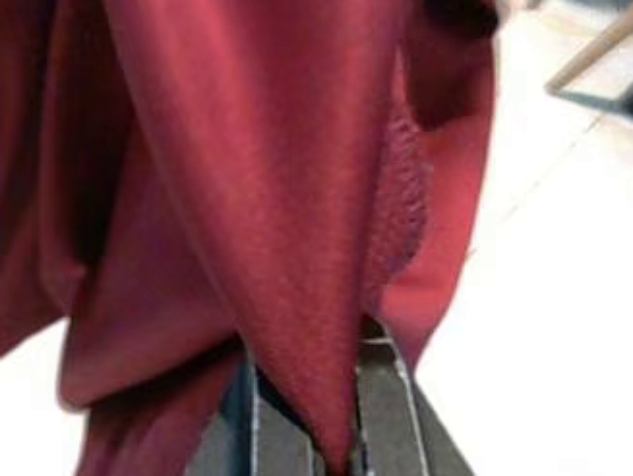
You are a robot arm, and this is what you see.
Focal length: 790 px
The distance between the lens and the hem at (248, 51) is 9.3 cm.
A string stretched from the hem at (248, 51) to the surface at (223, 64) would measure 0.3 cm.
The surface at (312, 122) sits 8.7 cm from the camera.
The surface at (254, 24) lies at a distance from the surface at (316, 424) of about 4.8 cm.
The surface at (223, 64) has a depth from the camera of 9.2 cm.
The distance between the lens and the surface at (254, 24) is 9.4 cm.
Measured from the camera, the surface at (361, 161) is 8.7 cm away.
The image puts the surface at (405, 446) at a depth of 7.7 cm.
